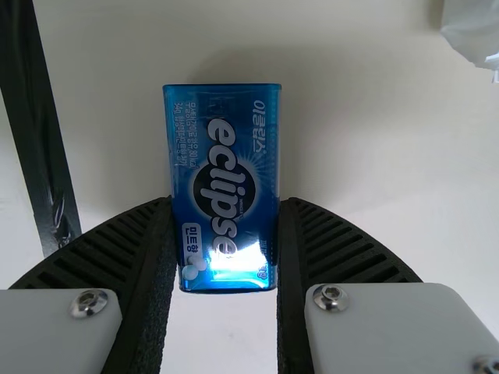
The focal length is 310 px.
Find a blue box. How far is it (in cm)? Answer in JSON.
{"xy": [222, 126], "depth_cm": 9.7}
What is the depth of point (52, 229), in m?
0.134
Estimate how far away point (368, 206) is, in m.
0.143
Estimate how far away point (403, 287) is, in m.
0.065
